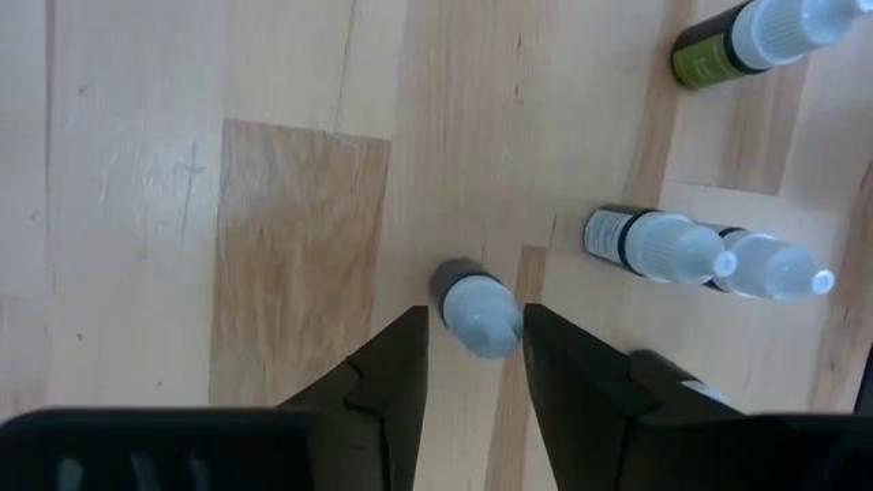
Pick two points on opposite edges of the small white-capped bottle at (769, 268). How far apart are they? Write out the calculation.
Physical size ~ 1.5 cm
Edges: (765, 297), (774, 238)
Size in the image = sqrt((774 - 765)**2 + (297 - 238)**2) = 60 px
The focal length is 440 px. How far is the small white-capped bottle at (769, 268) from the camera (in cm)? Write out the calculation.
Distance from the camera = focal length * physical size / size in the image = 440 * 1.5 / 60 = 11.0 cm
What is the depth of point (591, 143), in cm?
13.6
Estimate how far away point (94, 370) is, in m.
0.13
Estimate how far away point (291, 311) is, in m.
0.13
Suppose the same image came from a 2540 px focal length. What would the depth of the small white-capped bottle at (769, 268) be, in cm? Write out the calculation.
Distance from the camera = focal length * physical size / size in the image = 2540 * 1.5 / 60 = 63.5 cm
